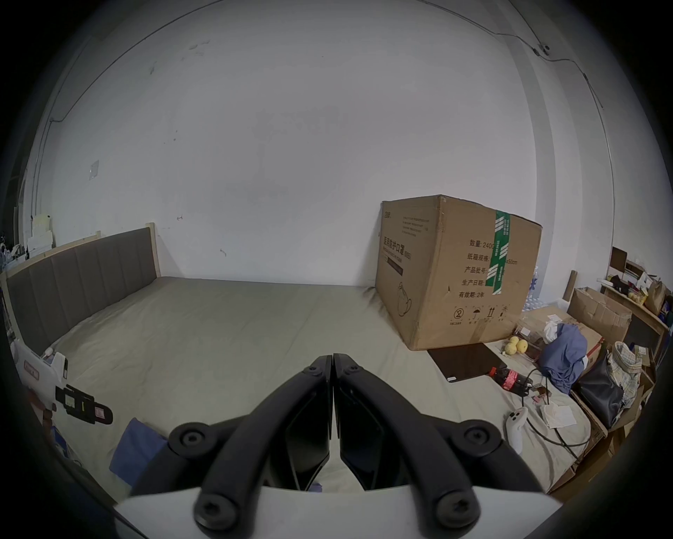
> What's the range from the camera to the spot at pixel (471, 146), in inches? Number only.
37.3
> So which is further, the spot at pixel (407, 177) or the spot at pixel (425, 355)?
spot at pixel (407, 177)
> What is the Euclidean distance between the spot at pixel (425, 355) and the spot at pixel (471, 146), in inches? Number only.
51.3
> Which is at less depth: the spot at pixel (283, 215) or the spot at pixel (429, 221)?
spot at pixel (429, 221)
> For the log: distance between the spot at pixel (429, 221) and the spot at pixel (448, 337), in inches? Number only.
15.8
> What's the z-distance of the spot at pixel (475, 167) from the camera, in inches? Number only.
39.1
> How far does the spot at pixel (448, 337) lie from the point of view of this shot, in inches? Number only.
23.7
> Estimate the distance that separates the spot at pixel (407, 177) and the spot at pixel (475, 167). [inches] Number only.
20.9
